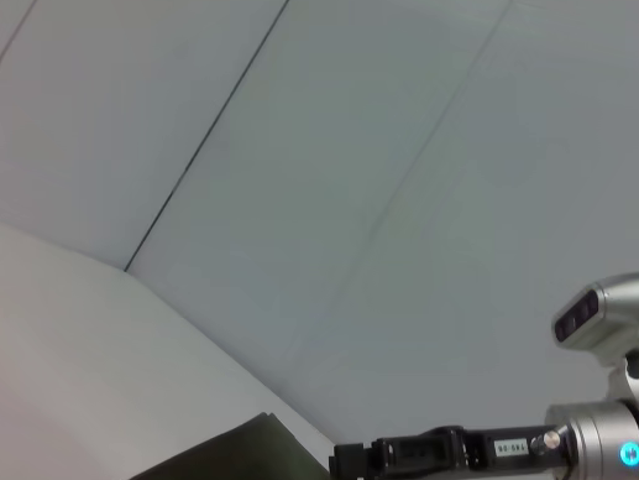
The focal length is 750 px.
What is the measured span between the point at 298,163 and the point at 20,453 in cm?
80.7

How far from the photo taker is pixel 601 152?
97.7 cm

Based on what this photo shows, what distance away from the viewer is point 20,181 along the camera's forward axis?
1.092 meters

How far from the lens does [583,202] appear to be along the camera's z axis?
965 millimetres

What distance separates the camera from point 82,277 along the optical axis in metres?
1.053

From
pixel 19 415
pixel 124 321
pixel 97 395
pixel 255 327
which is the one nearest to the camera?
pixel 19 415

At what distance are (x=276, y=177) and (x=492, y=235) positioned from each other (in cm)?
38.5

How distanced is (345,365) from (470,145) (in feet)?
1.179

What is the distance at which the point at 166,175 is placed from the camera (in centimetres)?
129.5

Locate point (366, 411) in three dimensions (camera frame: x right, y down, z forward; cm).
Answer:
(6.3, 23.1, 102.3)

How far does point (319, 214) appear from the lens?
46.02 inches

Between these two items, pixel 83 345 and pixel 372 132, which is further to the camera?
pixel 372 132

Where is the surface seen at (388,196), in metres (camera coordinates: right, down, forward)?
(0.103, -0.065, 1.118)

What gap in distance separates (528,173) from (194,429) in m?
0.568

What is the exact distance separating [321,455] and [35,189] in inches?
22.73

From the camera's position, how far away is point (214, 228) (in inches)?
49.56

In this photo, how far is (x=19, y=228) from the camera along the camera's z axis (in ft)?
3.667

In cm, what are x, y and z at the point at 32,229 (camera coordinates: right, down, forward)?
(-43.4, -1.6, 113.6)

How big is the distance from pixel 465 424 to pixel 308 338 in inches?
10.50

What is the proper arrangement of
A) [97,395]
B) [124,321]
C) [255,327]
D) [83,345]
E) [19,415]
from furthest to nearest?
[255,327], [124,321], [83,345], [97,395], [19,415]

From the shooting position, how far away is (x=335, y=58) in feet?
4.097

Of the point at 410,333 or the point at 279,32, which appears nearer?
the point at 410,333

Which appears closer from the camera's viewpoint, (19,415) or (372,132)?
(19,415)
